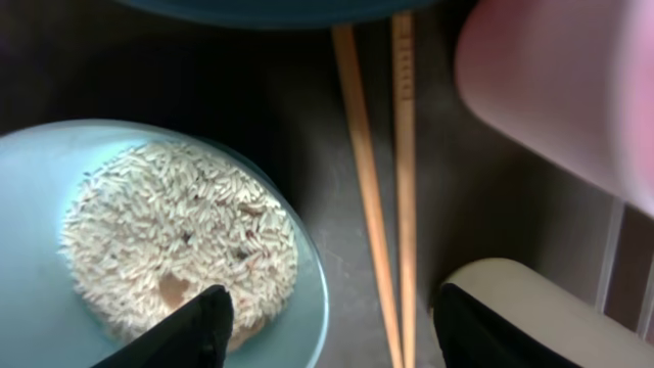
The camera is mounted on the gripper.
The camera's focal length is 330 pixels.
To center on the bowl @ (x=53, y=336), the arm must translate left.
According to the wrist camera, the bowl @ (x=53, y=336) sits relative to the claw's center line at 0.032 m down.
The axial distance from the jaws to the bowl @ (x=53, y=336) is 0.014 m.
